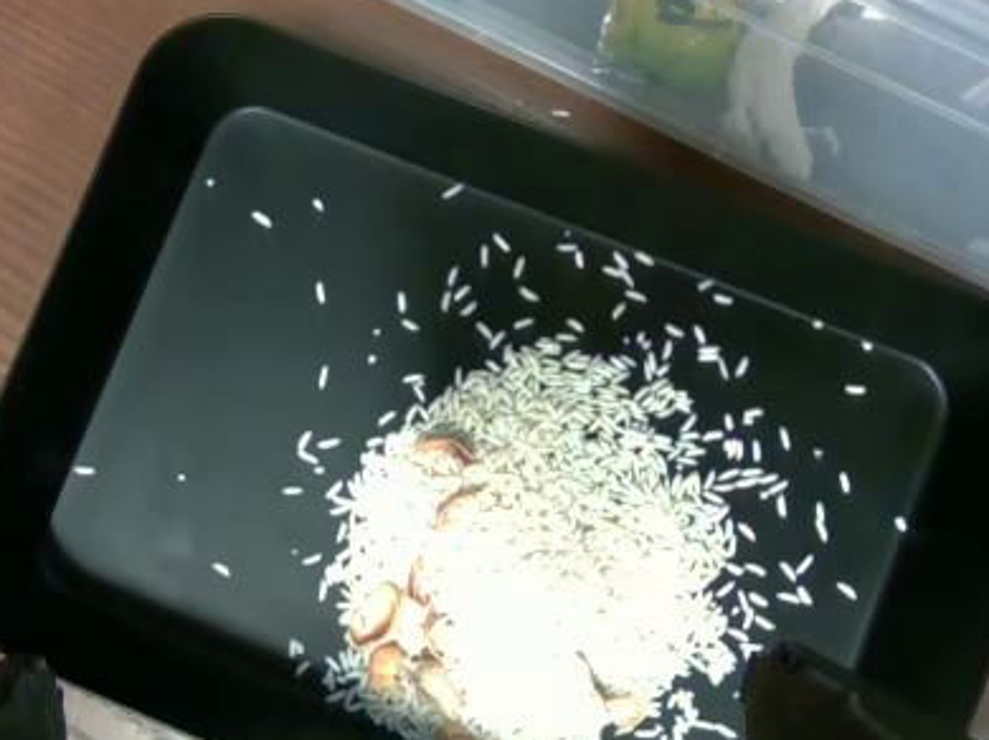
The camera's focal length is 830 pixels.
lateral correction for the black tray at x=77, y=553: 4.0 inches to the left.
distance camera to the black tray: 10.3 inches.
